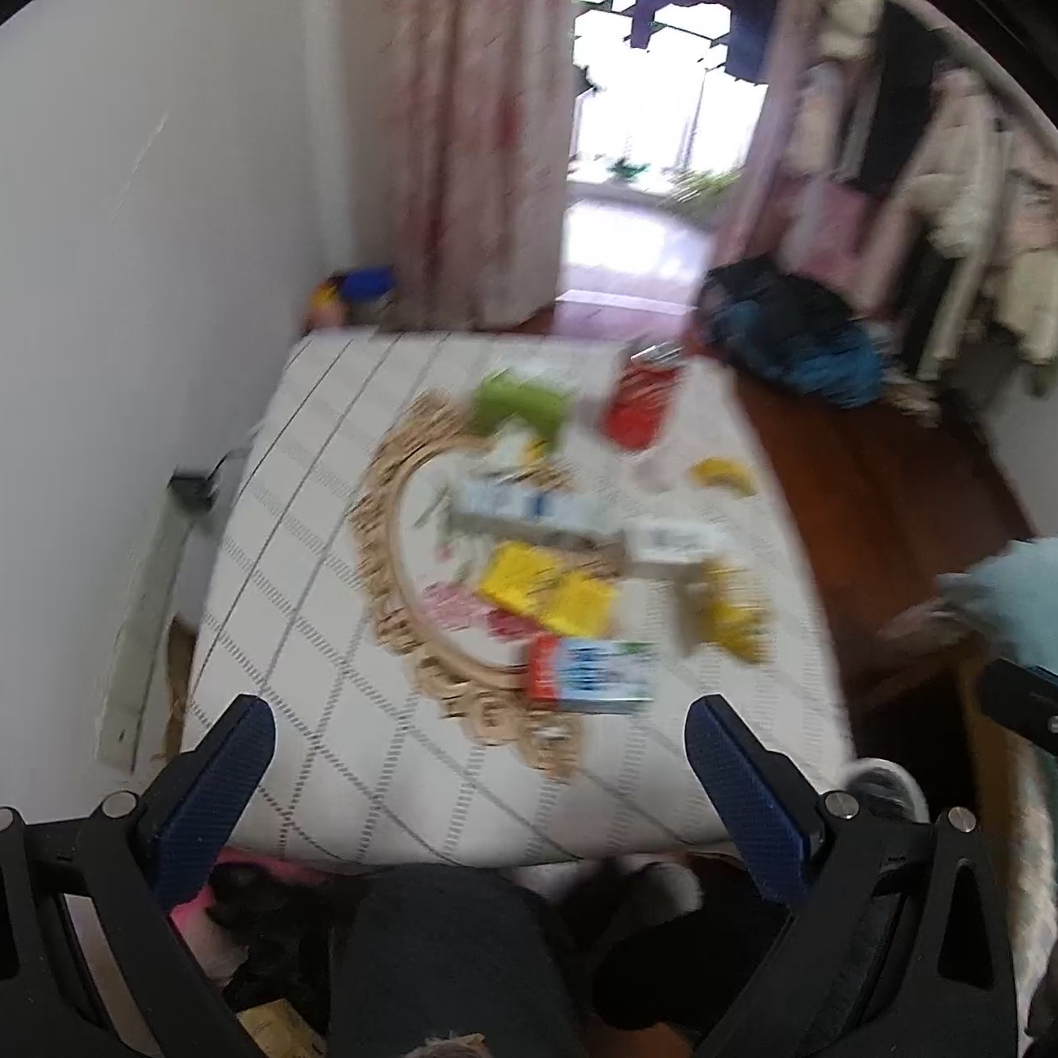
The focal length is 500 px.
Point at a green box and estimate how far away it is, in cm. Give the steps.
Location: (522, 408)
Edges: (471, 398), (567, 421)
Size in pixels = √((567 − 471)² + (421 − 398)²) = 99 px
Physical size ≈ 9.2 cm
Depth = focal length × physical size ÷ size in pixels = 500 × 9.2 ÷ 99 = 46.5 cm
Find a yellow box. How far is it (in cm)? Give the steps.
Location: (539, 588)
Edges: (486, 564), (612, 617)
Size in pixels = √((612 − 486)² + (617 − 564)²) = 137 px
Physical size ≈ 11.2 cm
Depth = focal length × physical size ÷ size in pixels = 500 × 11.2 ÷ 137 = 40.9 cm
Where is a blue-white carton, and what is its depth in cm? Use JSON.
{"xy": [596, 676], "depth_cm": 34.1}
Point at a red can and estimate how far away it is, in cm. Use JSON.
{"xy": [640, 404], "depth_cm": 44.5}
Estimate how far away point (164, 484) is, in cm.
60.0
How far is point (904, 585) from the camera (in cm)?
95.4
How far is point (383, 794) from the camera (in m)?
0.320
